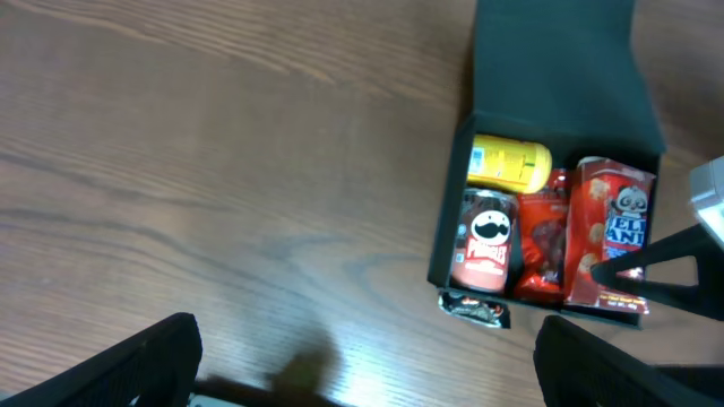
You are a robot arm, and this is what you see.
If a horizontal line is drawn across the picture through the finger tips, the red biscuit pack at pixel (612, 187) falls above it.
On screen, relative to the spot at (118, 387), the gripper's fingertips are higher.
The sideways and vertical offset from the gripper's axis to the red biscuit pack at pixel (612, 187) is 241 mm to the right and 69 mm down.
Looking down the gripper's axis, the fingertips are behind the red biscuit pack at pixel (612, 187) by 254 mm.
